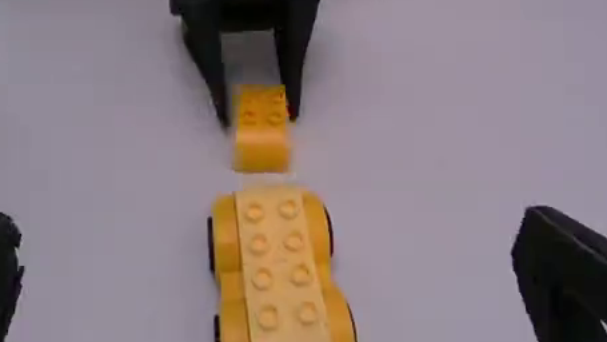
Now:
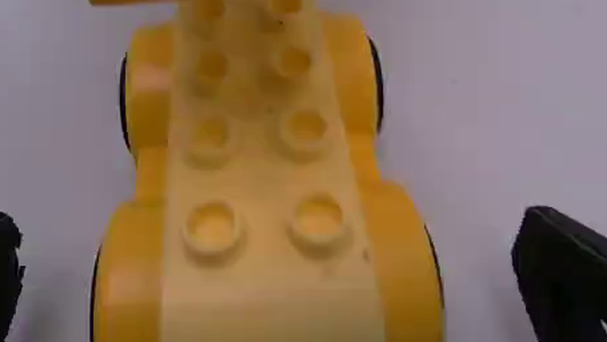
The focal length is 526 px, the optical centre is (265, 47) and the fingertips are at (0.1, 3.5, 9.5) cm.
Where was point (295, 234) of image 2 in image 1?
[299, 318]
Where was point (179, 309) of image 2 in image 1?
out of view
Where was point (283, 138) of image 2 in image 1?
[292, 277]
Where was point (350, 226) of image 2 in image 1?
[319, 314]
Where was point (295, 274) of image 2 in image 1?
[300, 335]
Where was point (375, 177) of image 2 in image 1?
[329, 285]
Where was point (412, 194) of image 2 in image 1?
[346, 296]
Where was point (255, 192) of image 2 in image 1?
[283, 300]
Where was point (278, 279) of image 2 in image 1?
[294, 338]
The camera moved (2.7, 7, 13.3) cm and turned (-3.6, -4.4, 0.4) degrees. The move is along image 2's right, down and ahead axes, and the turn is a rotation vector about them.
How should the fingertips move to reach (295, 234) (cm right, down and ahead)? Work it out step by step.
Match in image 1: (299, 318)
Lens distortion: too large to triangulate
Depth ~ 8.0 cm
Right of the camera = (x - centre x) * depth / focal length = (295 - 265) * 8.0 / 526 = 0.5 cm
Down from the camera = (y - centre y) * depth / focal length = (234 - 47) * 8.0 / 526 = 2.8 cm
From the fingertips = (right, down, depth) - fingertips = (0.5, 2.8, 8.0) - (0.1, 3.5, 9.5) = (0.4, -0.7, -1.5) cm
Between the fingers? maybe
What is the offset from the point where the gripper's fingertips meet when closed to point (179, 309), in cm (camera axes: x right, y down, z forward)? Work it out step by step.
Match in image 1: out of view, so can't triangulate
Depth ~ 7.5 cm
Right of the camera = (x - centre x) * depth / focal length = (179 - 265) * 7.5 / 526 = -1.2 cm
Down from the camera = (y - centre y) * depth / focal length = (309 - 47) * 7.5 / 526 = 3.7 cm
From the fingertips = (right, down, depth) - fingertips = (-1.2, 3.7, 7.5) - (0.1, 3.5, 9.5) = (-1.3, 0.2, -2.0) cm
Between the fingers? yes
